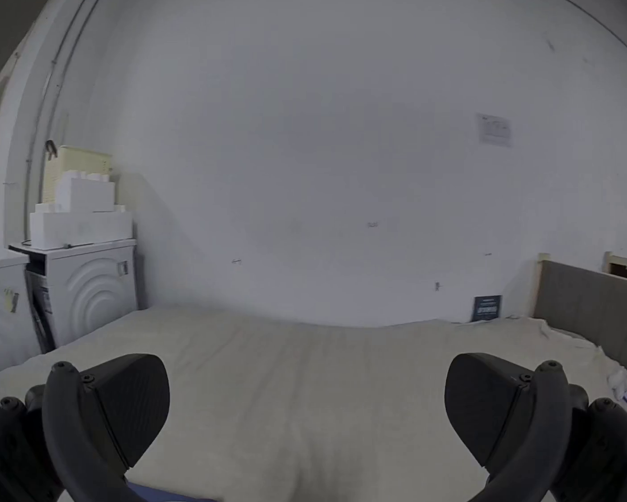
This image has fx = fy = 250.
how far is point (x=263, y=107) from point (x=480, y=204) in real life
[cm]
Around 117.5 cm.

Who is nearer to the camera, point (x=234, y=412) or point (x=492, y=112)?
Point (x=234, y=412).

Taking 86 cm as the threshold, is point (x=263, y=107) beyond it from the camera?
Yes.

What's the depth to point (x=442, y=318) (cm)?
Around 112.8 cm.

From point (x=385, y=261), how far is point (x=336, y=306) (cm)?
Around 31.2 cm.

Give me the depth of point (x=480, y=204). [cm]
Around 104.4 cm.

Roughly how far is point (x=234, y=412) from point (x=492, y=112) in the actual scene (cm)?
Around 163.8 cm.

